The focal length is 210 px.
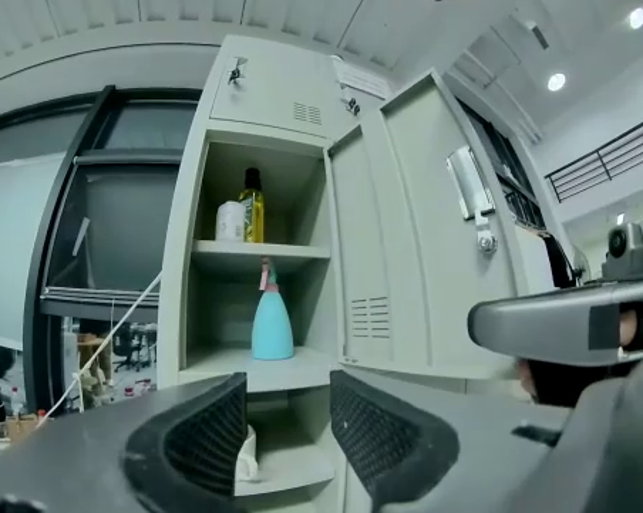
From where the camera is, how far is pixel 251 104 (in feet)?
1.317

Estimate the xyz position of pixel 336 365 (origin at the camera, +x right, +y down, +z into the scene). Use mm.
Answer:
(27, 173, 318)

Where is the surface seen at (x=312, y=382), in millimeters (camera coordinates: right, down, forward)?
(-10, 192, 295)

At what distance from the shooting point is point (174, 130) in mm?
1200

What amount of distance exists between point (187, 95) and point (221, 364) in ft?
6.116

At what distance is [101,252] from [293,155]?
4.188 feet

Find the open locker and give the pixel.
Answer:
(195, 263)

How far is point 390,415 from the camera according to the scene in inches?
2.56

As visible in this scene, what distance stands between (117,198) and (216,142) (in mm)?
1124

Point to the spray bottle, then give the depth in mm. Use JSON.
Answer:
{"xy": [273, 321], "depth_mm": 392}

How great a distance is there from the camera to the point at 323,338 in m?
0.438

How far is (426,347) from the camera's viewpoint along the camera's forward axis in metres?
0.236

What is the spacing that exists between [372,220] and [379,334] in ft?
0.570

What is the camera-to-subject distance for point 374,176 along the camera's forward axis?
0.339 m

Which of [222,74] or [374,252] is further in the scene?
[222,74]

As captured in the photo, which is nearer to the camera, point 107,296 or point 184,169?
point 184,169

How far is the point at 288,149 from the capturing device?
429 millimetres

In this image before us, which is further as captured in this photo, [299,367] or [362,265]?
[362,265]

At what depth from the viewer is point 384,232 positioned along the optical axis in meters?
0.313
